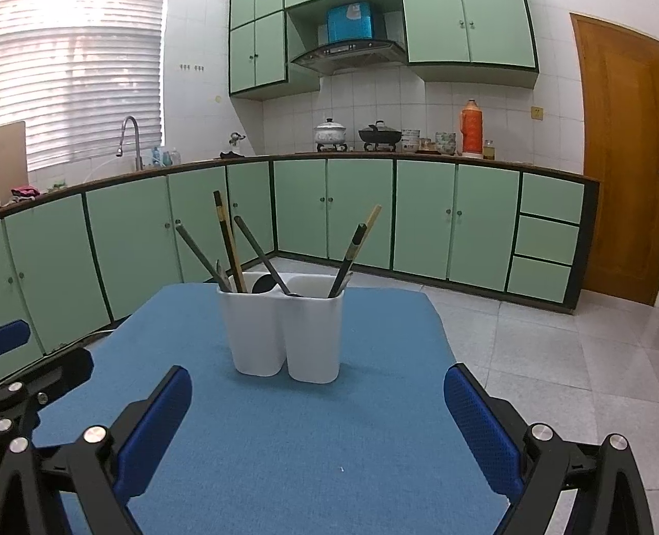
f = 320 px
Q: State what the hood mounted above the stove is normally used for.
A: Drawing away cooking smoke and fumes
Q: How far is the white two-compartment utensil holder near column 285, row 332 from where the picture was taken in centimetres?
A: The white two-compartment utensil holder near column 285, row 332 appears at a camera distance of 36 centimeters.
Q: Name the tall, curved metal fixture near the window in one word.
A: Faucet
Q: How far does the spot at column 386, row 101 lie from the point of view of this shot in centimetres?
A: The spot at column 386, row 101 sits 215 centimeters from the camera.
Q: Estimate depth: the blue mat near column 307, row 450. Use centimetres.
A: From where the picture was taken, the blue mat near column 307, row 450 is about 28 centimeters away.
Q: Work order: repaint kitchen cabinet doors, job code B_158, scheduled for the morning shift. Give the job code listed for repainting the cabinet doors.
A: B_158
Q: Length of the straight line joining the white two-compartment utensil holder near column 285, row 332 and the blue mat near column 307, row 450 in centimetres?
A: Measured in 3D, the distance from the white two-compartment utensil holder near column 285, row 332 to the blue mat near column 307, row 450 is 14 centimeters.
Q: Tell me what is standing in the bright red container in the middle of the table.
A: The container is white; it holds utensils.
